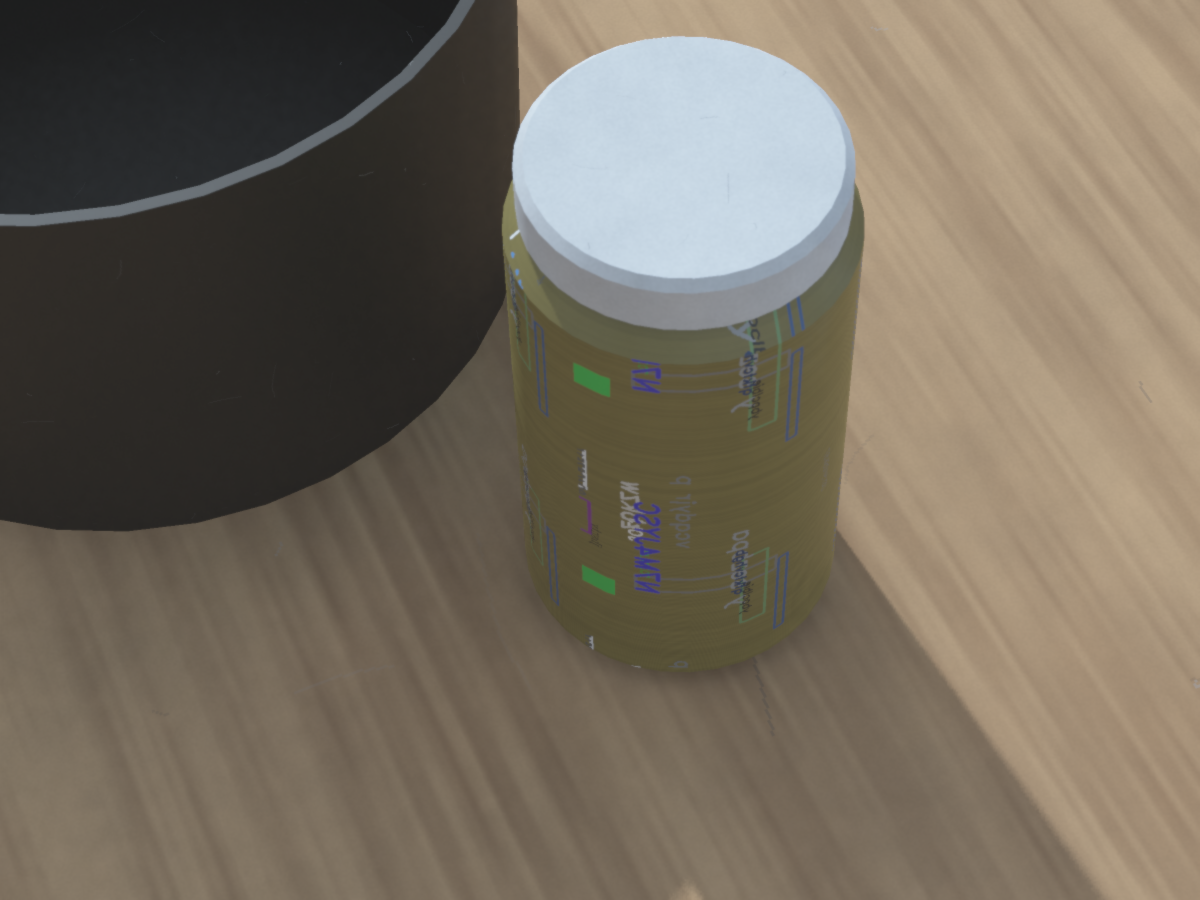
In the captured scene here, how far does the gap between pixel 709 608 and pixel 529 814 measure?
0.061 m

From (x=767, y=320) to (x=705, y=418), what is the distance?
0.025m

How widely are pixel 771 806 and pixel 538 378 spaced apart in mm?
117

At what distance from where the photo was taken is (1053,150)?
2.290ft

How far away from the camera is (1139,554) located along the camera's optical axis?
624mm

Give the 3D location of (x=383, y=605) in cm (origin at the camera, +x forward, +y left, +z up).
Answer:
(61.9, 5.0, -3.6)

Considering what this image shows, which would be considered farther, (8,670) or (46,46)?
(46,46)

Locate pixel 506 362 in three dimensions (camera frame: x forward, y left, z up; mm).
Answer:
(660, 23, 22)

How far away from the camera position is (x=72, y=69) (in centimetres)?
71.6

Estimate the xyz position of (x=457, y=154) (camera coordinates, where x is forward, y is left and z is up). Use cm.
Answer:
(59.7, 3.2, 6.6)

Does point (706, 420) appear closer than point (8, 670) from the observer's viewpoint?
Yes

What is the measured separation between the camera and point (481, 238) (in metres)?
0.635

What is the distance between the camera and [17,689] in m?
0.608

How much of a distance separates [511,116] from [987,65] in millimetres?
152

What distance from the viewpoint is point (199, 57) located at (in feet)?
2.355

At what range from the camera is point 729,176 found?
1.669ft

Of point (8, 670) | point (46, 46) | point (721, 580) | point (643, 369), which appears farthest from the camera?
point (46, 46)

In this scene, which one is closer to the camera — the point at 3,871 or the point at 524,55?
the point at 3,871

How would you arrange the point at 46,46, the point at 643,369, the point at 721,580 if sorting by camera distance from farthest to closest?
1. the point at 46,46
2. the point at 721,580
3. the point at 643,369

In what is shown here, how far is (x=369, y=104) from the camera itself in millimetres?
555

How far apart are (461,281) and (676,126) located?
0.128 meters

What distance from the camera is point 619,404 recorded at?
0.522m

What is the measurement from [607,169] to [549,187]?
0.012 m
